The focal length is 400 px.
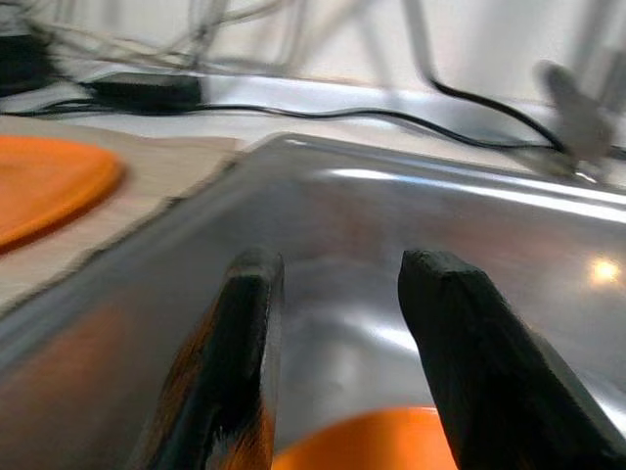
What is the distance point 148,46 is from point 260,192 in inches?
12.71

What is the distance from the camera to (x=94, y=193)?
0.859ft

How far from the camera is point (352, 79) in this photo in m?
0.413

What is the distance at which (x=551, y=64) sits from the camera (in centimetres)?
32.8

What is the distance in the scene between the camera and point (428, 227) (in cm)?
31.8

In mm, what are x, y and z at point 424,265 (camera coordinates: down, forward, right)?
(8, 86, 25)

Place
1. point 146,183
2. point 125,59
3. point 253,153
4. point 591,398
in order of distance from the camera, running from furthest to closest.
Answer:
point 125,59
point 253,153
point 146,183
point 591,398

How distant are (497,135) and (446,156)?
57mm

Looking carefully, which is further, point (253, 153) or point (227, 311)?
point (253, 153)

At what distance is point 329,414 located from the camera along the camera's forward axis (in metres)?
0.324

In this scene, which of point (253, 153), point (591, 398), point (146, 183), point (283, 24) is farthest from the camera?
point (283, 24)

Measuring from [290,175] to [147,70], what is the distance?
12.43 inches

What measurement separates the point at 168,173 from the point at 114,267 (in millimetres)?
108

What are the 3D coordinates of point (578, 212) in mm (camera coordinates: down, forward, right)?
(-10, 273, 188)

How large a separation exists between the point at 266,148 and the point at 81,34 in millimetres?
388

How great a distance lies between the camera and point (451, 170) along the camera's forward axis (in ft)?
1.013

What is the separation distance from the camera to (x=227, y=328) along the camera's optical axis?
64mm

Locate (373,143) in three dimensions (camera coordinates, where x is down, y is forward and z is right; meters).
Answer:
(-0.078, 0.364, 0.059)

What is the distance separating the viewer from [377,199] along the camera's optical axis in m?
0.323

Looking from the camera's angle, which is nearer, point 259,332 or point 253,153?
point 259,332

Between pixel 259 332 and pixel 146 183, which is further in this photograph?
pixel 146 183

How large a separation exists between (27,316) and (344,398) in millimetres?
246

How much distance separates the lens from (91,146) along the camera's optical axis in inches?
13.22
